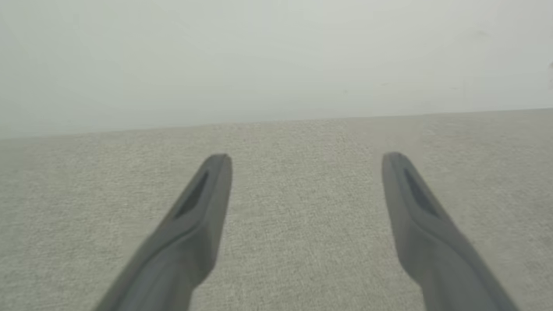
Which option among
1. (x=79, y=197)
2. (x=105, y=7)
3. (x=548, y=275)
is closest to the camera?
(x=548, y=275)

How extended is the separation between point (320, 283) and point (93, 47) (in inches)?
17.24

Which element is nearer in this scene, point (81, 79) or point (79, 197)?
point (79, 197)

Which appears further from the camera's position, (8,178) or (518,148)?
(518,148)

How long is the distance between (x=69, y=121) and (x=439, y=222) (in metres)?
0.582

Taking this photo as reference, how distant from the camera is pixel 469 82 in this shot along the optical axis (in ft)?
2.150

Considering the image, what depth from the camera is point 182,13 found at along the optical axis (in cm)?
51.0

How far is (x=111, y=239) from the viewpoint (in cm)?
27.0

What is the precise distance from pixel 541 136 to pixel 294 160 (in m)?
0.310

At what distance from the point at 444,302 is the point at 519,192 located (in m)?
0.321

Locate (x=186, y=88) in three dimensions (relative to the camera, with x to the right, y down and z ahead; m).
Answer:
(-0.129, -0.098, 0.566)

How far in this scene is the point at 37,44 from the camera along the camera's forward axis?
0.502 metres

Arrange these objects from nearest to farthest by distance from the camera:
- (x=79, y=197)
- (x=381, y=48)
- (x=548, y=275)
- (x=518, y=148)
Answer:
(x=548, y=275) < (x=79, y=197) < (x=518, y=148) < (x=381, y=48)

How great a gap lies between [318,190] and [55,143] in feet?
0.853

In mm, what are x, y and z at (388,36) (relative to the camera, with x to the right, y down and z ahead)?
(174, -189, 580)

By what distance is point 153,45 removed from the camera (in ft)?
1.727

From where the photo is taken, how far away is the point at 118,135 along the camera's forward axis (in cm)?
40.9

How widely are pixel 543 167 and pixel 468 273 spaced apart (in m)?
0.381

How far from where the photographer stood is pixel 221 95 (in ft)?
1.909

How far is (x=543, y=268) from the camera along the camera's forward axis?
0.829 ft

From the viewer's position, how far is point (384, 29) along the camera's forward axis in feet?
1.880

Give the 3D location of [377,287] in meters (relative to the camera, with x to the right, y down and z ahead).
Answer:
(0.063, 0.082, 0.239)

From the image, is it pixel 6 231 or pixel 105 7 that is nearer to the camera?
pixel 6 231
